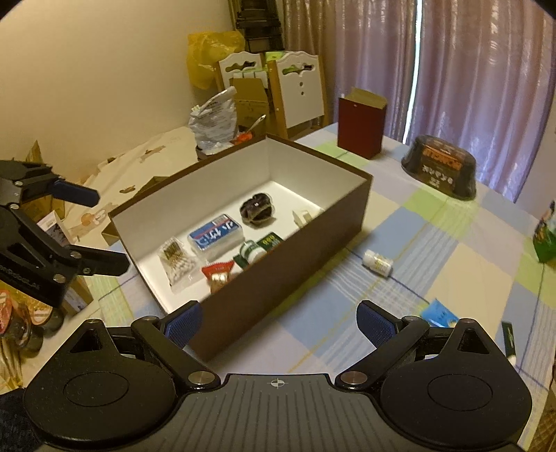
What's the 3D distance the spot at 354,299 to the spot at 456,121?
1429 mm
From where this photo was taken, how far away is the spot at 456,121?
1121 mm
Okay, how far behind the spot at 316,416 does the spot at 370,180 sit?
325 mm
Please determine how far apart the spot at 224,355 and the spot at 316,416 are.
296 mm
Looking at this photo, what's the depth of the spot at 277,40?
1660 mm
